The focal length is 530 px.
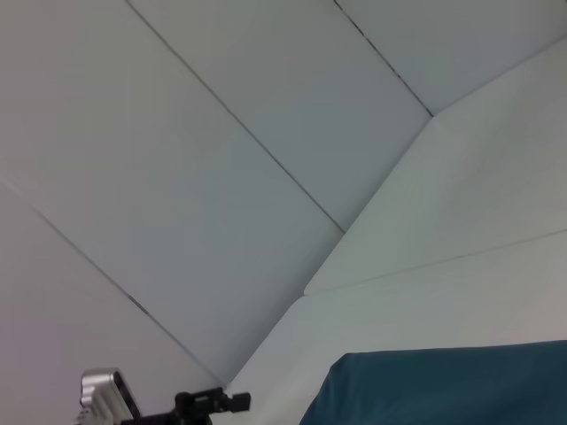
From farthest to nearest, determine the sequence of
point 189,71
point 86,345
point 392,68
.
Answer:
1. point 392,68
2. point 189,71
3. point 86,345

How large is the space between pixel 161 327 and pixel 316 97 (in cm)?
59.5

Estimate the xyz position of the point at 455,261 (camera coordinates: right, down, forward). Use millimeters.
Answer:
(201, 57, 649)

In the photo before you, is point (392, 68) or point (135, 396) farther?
point (392, 68)

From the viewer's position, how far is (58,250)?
905 millimetres

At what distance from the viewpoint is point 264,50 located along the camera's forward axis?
46.03 inches

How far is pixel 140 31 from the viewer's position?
3.475 ft

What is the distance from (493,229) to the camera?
0.64 metres

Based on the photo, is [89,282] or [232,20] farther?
[232,20]

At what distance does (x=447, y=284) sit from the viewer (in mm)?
620

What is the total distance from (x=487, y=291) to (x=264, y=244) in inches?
22.56

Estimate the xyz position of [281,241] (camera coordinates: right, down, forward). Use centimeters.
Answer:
(-1.5, 5.4, 108.0)

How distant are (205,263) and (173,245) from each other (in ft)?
0.23

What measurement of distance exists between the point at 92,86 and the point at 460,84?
0.78 meters

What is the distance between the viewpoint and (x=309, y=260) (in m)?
1.10

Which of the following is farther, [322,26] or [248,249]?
[322,26]

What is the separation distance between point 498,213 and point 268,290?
0.51 meters

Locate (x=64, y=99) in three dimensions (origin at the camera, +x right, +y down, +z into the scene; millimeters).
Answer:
(-401, -206, 968)

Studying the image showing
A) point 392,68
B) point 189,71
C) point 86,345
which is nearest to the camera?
point 86,345

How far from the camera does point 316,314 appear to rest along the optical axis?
0.86m

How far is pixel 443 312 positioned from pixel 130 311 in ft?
1.86

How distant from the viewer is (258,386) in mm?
813

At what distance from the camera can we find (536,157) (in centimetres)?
70.8
